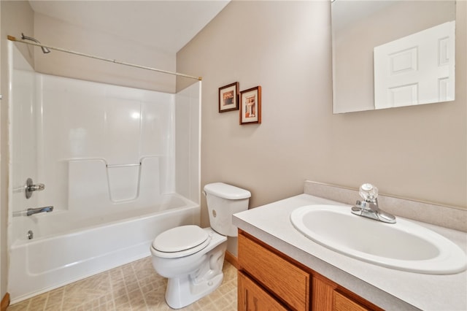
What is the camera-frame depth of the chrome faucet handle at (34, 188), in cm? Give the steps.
Edge pixels: (28, 178), (28, 198)
Actual size parallel to the image plane ≈ 18.0 cm
Size in pixels = 198 - 178 = 20 px
Focal length ≈ 190 px
Depth = focal length · actual size / size in pixels = 190 · 18.0 / 20 = 171.0 cm
